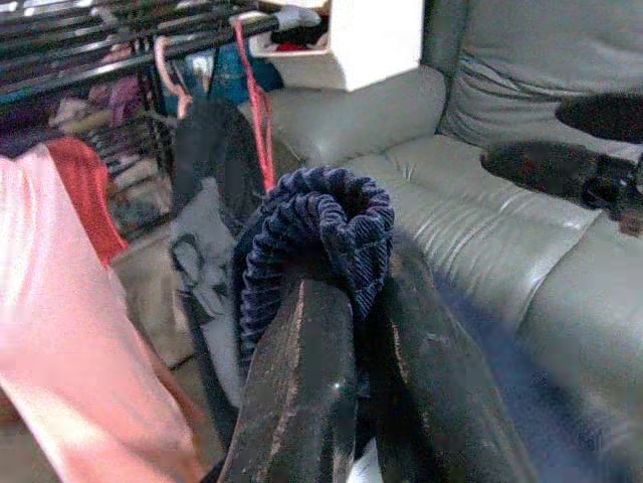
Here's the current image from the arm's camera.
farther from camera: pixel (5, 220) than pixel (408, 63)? Nope
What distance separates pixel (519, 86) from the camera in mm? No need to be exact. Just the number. 982
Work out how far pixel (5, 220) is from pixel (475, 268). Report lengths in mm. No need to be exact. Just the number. 678
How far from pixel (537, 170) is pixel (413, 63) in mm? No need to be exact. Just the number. 1138
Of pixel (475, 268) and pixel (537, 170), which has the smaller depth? pixel (537, 170)
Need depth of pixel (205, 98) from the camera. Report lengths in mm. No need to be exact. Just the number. 570
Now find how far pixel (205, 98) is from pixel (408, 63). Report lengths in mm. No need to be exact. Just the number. 827
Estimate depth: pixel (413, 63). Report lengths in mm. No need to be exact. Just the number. 1221
